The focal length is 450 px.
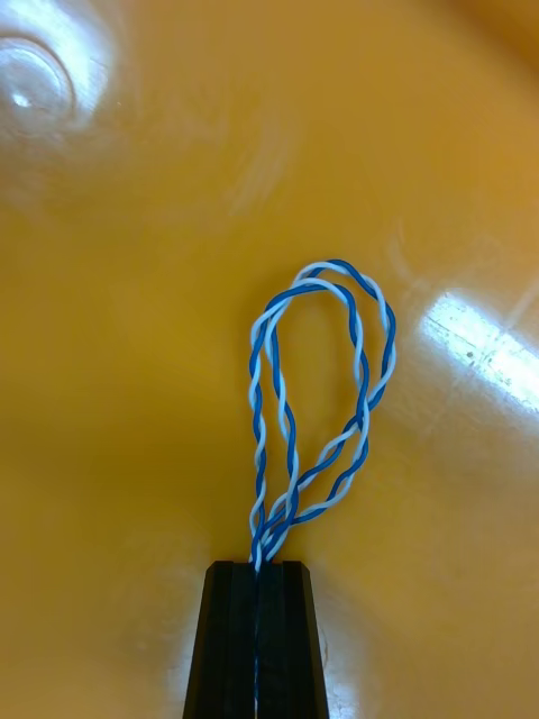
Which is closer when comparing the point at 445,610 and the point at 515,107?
the point at 515,107

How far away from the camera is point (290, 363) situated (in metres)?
0.094

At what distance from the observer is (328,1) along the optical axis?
0.262 ft

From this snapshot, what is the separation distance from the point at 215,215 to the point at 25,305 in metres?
0.043

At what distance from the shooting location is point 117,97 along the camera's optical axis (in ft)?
0.271

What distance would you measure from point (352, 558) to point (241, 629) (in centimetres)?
3.1

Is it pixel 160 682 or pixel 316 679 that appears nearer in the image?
pixel 316 679

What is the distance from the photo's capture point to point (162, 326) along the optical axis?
92mm

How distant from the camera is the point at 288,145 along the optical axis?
0.085 meters

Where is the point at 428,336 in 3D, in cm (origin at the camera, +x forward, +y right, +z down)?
(9.3, 3.5, -0.5)

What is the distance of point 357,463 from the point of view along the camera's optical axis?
98 millimetres

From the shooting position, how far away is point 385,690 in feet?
0.368

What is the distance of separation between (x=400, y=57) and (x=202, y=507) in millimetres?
100

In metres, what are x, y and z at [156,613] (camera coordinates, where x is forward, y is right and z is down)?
(0.106, -0.025, 0.062)

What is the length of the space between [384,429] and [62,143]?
0.087 m

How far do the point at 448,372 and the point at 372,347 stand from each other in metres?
0.018

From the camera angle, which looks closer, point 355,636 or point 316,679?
point 316,679

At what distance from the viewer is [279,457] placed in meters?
0.098

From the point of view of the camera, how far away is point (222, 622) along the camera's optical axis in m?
0.087

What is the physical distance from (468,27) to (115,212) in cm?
7.5

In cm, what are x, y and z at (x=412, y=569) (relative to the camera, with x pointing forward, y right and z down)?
(10.4, 3.6, 5.0)
